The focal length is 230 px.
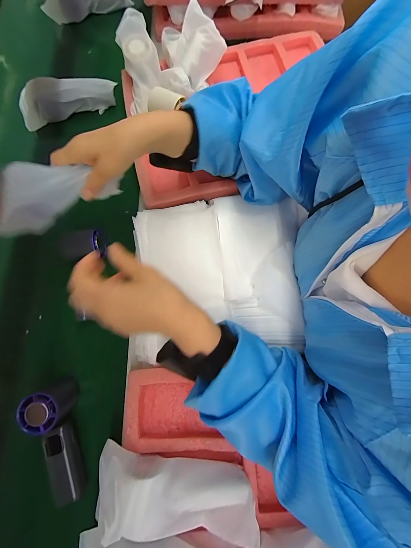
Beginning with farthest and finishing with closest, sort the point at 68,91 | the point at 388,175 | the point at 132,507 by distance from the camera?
the point at 68,91 → the point at 132,507 → the point at 388,175

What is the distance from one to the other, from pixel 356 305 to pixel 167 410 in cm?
28.2

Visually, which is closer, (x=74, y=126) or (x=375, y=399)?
(x=375, y=399)

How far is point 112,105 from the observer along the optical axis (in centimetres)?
49.1

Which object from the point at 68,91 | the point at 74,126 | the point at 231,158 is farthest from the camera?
the point at 74,126

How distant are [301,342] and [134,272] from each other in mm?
263

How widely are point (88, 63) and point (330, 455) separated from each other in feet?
2.995

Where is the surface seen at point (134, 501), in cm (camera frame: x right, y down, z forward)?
(-7.7, 24.5, 24.7)

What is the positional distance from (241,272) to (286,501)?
0.841ft

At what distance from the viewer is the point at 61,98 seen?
44.7 cm

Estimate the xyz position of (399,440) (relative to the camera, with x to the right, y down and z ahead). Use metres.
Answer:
(0.128, 0.109, 0.151)

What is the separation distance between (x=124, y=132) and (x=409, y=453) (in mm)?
388

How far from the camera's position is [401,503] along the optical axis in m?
0.144

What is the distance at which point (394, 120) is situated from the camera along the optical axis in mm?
136

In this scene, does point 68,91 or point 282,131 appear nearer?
point 282,131

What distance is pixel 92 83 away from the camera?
449 mm

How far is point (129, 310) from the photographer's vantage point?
228 millimetres

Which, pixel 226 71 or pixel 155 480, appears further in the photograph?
pixel 226 71

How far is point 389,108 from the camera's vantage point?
131 mm

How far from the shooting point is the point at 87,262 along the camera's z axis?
24.3 cm

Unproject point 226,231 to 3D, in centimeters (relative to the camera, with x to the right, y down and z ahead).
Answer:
(3.5, -6.8, 37.0)

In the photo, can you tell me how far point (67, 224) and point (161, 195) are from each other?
0.165m

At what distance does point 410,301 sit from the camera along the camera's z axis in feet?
0.591
